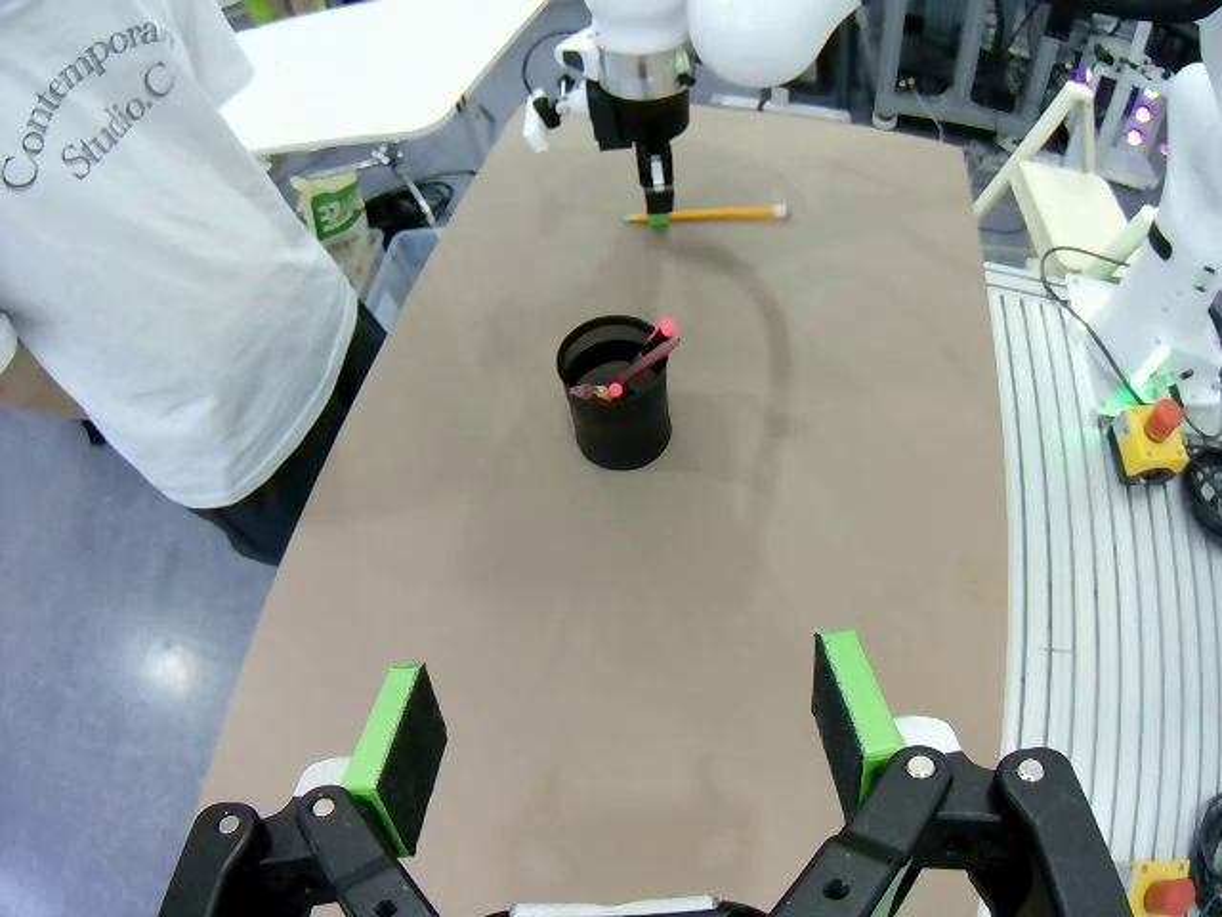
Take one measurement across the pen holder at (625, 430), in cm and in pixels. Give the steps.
Actual size ≈ 12.4 cm
Edge pixels: (599, 317), (639, 467)
Size in the image = √((639 - 599)² + (467 - 317)²) = 155 px
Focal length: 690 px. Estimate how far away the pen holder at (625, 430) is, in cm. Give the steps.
Distance = focal length · actual size / size in the image = 690 · 12.4 / 155 = 55.2 cm
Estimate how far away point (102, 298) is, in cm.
48.8
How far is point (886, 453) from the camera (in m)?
0.559
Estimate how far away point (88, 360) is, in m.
0.521
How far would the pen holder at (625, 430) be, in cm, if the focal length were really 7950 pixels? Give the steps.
Distance = focal length · actual size / size in the image = 7950 · 12.4 / 155 = 636.0 cm
